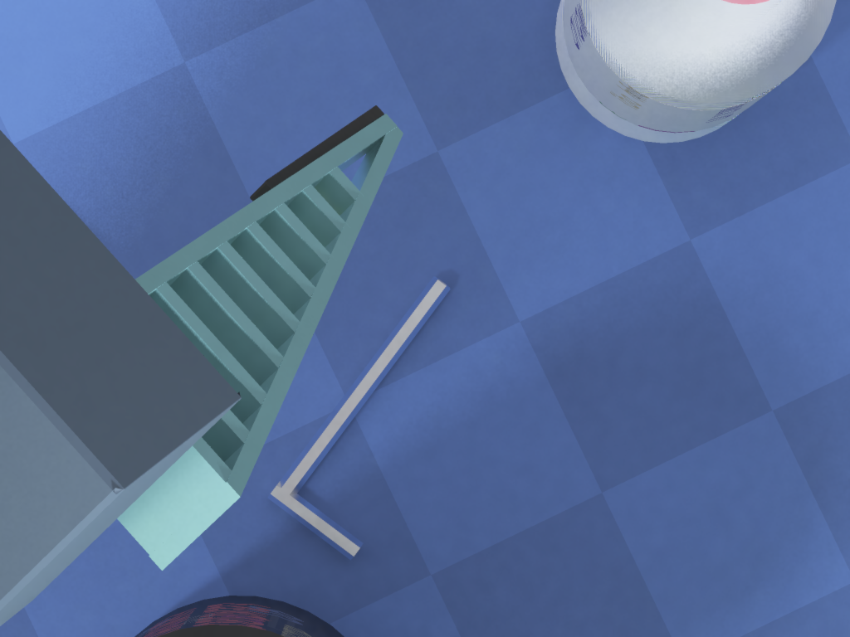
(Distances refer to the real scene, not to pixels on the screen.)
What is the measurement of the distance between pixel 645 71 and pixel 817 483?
0.603 feet

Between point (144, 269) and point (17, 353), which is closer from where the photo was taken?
point (17, 353)

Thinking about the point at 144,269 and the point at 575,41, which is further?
the point at 144,269

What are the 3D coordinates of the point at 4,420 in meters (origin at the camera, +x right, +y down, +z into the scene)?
(-0.059, 0.014, 0.506)

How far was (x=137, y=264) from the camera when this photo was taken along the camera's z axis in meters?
0.99

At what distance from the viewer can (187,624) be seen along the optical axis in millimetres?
872

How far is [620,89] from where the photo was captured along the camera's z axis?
2.943 ft

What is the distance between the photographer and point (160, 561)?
1.827ft

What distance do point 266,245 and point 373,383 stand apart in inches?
15.48

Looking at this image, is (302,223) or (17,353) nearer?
(17,353)

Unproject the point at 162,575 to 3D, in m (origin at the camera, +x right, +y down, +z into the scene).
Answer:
(-0.072, 0.070, 0.990)

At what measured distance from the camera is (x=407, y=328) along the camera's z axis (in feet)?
3.24

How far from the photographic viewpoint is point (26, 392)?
19.78 inches

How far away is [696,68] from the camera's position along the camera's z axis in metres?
0.84

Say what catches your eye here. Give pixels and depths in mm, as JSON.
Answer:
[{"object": "hex key", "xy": [343, 420], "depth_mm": 986}]

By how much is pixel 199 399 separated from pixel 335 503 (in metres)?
0.47

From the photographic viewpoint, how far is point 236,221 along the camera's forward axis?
23.35 inches

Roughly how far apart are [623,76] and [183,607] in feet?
0.67
